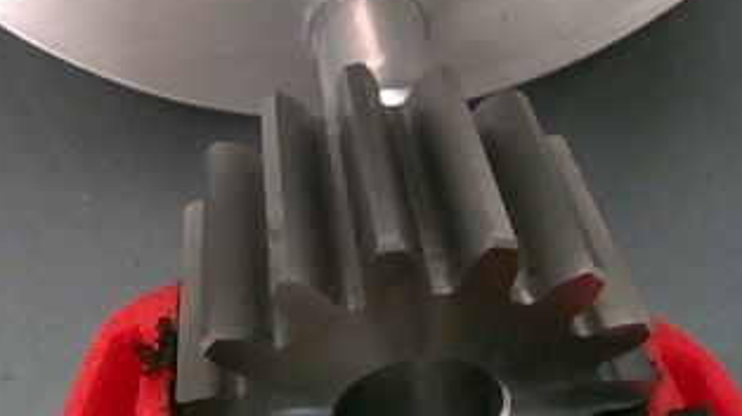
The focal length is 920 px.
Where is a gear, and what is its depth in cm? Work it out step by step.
Location: (414, 327)
Edge pixels: (179, 386), (600, 225)
Size in pixels = sqrt((600 - 179)^2 + (386 - 225)^2) = 451 px
Actual size: about 3.8 cm
Distance from the camera = focal length * actual size / size in pixels = 920 * 3.8 / 451 = 7.8 cm
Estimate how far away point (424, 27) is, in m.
0.122
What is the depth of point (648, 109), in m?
0.146
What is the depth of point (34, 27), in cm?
12.1
